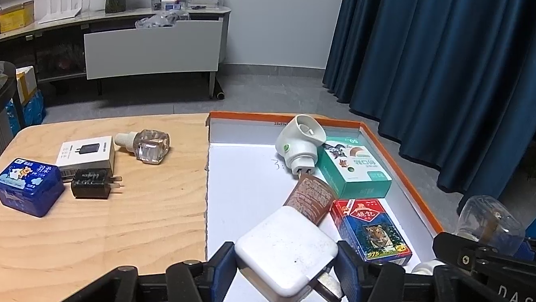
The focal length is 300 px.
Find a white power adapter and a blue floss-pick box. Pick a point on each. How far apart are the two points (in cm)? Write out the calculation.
White power adapter: at (297, 142), depth ≈ 36.7 cm
Blue floss-pick box: at (29, 186), depth ≈ 23.8 cm
Difference in the image plane ≈ 30.0 cm
Depth difference = 36.7 - 23.8 = 12.9 cm
Distance = √(difference in the image plane² + depth difference²) = √(30.0² + 12.9²) = 32.7 cm
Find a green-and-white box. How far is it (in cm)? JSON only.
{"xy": [350, 169], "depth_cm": 36.3}
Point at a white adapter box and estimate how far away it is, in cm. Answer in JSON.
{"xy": [90, 153], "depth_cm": 31.2}
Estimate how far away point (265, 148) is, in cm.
42.5
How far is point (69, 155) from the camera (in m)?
0.302
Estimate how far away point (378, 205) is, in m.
0.336
